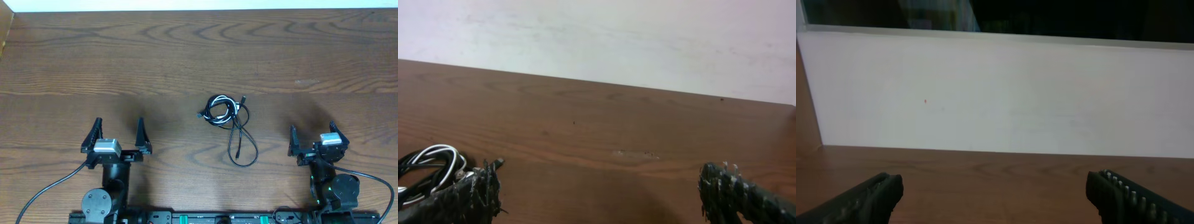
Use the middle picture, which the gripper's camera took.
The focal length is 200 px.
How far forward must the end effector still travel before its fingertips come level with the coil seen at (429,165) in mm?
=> Approx. 155 mm
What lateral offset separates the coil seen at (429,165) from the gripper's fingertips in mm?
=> 239 mm left
